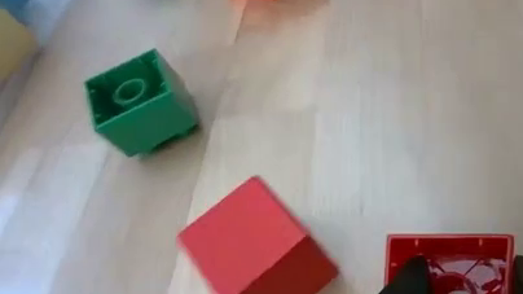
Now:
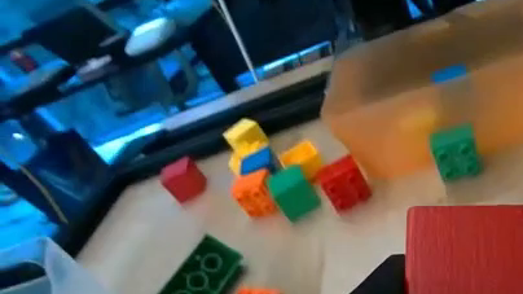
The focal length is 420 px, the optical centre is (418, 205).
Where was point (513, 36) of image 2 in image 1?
out of view
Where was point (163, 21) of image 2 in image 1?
out of view
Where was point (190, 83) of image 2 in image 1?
out of view
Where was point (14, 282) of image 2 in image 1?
out of view
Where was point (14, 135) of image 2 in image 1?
out of view
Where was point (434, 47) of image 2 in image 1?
out of view
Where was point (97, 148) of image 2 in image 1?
out of view
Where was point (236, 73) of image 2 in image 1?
out of view
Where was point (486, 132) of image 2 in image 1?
out of view
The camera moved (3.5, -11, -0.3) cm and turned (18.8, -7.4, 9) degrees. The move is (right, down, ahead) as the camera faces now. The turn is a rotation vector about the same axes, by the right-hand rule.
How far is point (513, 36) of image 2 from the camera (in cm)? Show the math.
Match in image 1: out of view, so can't triangulate
Depth ≈ 39.0 cm
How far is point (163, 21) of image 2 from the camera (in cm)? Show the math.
Match in image 1: out of view, so can't triangulate
Depth ≈ 158.2 cm
